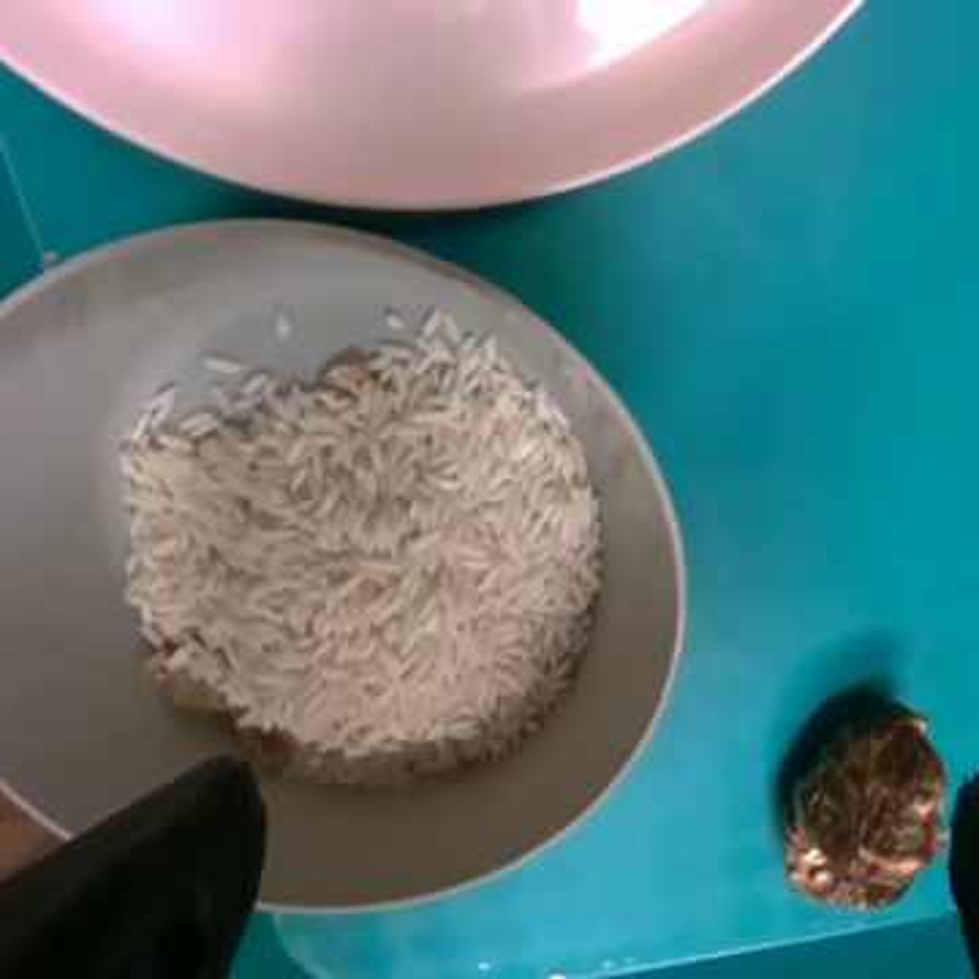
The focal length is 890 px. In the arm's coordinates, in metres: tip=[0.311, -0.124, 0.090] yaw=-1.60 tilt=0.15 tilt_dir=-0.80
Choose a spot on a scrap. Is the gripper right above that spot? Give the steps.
Scrap: at (868, 806)
Going straight down, the gripper lands at: (564, 523)
Offset right in the image ≈ 0.065 m
Offset up in the image ≈ -0.065 m
Image right, in the arm's axes = (cos(yaw), sin(yaw)) = (cos(-1.60), sin(-1.60)) = (-0.029, -1.000)
Image up, in the arm's axes = (-sin(yaw), cos(yaw)) = (1.000, -0.029)
Move = offset right * image right + offset up * image up = 0.065 * (-0.029, -1.000) + (-0.065) * (1.000, -0.029) = (-0.067, -0.063) m
New position = tip + move = (0.311, -0.124) + (-0.067, -0.063) = (0.244, -0.187) m
Length of the move = sqrt((-0.067)^2 + (-0.063)^2) = 0.092 m
Lined up (within 0.02 m)? 0.092 >= 0.02, so no
